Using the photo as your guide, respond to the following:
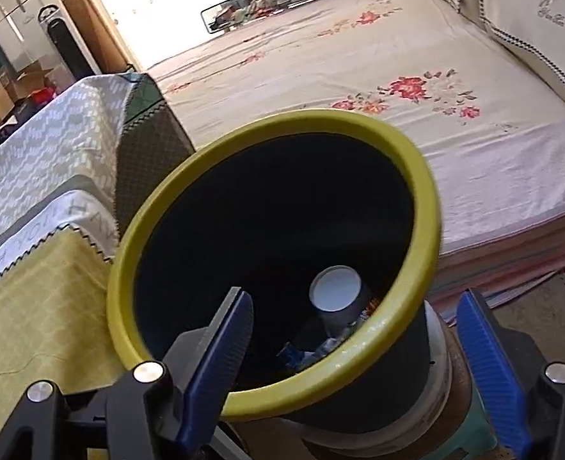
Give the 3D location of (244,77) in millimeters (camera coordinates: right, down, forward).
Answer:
(-180, -649, 1616)

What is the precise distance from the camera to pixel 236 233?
1.180 ft

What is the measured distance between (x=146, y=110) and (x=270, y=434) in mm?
712

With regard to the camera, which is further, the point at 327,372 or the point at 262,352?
the point at 262,352

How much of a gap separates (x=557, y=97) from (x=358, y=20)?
108.7 cm

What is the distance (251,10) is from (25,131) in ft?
7.18

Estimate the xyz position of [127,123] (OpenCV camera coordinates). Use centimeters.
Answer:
(-24.3, -15.4, 55.7)

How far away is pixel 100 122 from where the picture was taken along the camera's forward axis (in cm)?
40.3

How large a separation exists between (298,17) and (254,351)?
6.575ft

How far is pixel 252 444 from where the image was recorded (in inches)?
32.03

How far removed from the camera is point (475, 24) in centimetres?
120.6

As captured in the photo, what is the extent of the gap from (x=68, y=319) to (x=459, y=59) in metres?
1.29

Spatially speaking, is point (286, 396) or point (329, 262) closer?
point (286, 396)

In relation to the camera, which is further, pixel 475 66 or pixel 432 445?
pixel 475 66

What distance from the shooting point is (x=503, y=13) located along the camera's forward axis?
89.1cm

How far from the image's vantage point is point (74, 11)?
7.239ft

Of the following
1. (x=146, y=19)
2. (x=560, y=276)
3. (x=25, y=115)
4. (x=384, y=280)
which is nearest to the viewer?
(x=384, y=280)

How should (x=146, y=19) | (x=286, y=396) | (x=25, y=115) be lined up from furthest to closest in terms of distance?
1. (x=146, y=19)
2. (x=25, y=115)
3. (x=286, y=396)

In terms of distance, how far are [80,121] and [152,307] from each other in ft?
0.84

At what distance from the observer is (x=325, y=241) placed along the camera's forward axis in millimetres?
381

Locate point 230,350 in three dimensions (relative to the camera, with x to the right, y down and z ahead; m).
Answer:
(-0.015, 0.032, 0.102)

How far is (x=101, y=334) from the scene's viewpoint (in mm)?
238

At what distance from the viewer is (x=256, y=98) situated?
56.51 inches
